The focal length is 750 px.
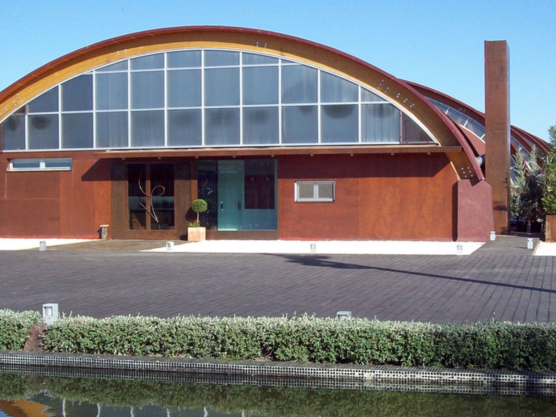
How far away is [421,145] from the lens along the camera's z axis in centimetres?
2447

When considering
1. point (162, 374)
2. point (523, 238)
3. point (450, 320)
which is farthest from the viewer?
point (523, 238)

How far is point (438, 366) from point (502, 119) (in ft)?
66.4

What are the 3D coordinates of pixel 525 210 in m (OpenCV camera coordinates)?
(9.45, 0.07, 28.18)

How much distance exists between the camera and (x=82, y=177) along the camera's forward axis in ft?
88.9

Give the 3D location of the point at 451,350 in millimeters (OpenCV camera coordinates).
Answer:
(1774, 1450, 7561)

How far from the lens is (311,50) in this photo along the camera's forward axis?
25.3m

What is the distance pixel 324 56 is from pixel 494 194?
7763 mm

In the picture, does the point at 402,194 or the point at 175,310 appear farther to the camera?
the point at 402,194

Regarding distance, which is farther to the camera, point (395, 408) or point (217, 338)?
point (217, 338)

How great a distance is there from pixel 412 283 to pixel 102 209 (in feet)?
51.9

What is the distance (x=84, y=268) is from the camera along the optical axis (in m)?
17.4

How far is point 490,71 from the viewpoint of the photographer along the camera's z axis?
2651 centimetres

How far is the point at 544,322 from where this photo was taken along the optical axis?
9134 mm

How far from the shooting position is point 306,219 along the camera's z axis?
25794mm

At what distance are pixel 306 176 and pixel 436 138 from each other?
4589mm

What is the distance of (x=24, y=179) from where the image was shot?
27.7m

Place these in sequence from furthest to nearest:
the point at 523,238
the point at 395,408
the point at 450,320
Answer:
the point at 523,238
the point at 450,320
the point at 395,408

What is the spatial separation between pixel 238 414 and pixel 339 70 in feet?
64.4

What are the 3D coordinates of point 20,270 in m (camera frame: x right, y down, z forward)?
(-5.81, 1.40, 16.98)

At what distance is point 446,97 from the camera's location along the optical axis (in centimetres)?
3970

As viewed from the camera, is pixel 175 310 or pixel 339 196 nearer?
pixel 175 310

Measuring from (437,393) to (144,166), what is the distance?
20.6 meters
